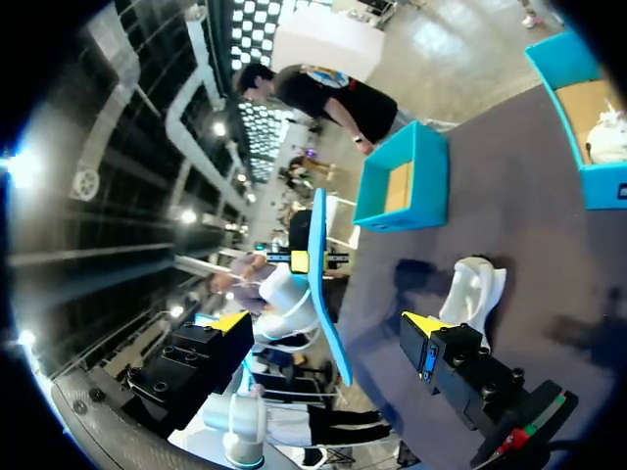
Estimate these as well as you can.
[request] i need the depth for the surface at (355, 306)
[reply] around 92 cm
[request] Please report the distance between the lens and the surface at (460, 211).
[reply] around 46 cm
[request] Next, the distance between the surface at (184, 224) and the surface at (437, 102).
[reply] around 767 cm
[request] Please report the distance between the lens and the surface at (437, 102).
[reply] around 168 cm
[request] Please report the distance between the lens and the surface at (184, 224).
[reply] around 601 cm
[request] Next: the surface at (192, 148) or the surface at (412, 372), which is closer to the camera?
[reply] the surface at (412, 372)
